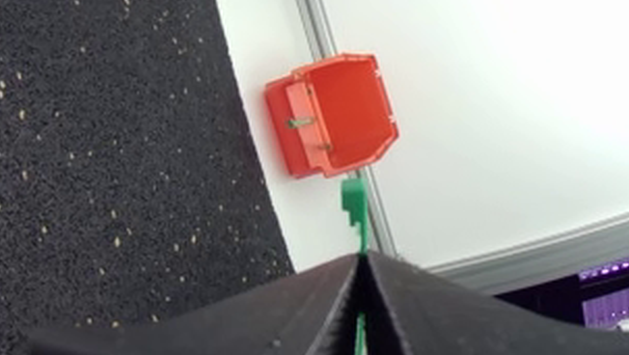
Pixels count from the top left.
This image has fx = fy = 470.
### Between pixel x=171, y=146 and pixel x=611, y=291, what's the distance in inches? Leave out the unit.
105.6

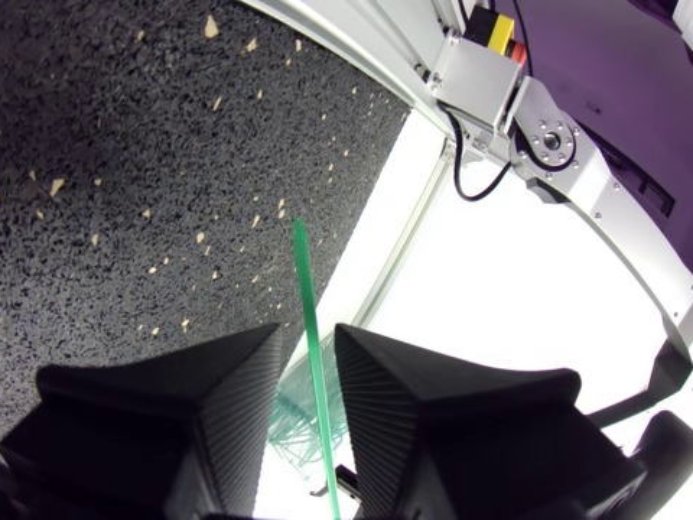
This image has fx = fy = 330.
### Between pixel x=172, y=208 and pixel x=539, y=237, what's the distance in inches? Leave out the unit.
26.2

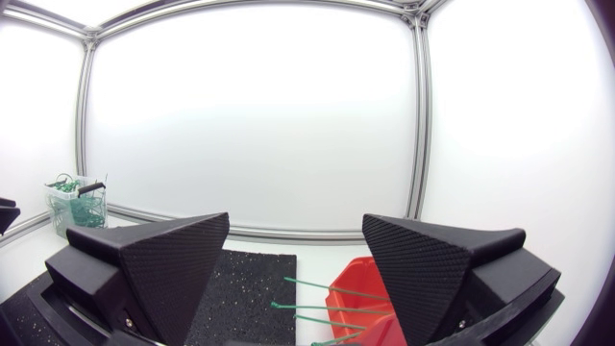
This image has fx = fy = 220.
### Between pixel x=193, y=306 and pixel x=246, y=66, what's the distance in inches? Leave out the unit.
25.1

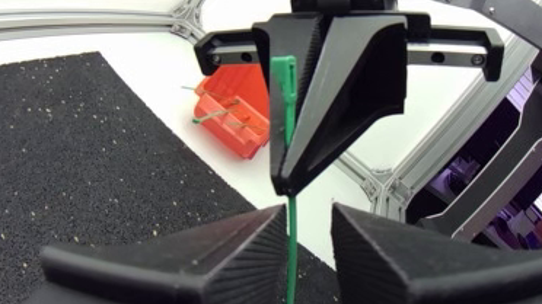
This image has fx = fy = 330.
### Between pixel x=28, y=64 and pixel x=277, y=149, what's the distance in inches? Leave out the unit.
18.9

